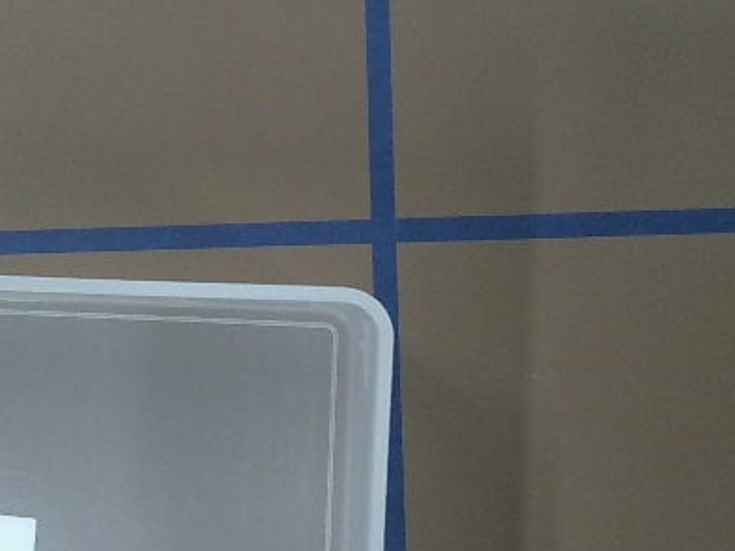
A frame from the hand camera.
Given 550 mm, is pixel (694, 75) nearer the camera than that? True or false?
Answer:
True.
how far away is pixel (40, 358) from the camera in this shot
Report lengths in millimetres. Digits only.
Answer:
350
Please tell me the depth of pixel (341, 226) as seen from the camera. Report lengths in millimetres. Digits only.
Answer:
356
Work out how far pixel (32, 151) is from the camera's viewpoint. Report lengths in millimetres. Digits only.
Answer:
352
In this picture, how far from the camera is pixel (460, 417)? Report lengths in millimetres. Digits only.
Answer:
357
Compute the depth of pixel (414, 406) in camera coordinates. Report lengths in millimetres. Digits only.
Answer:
356
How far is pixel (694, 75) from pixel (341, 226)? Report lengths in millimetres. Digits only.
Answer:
153
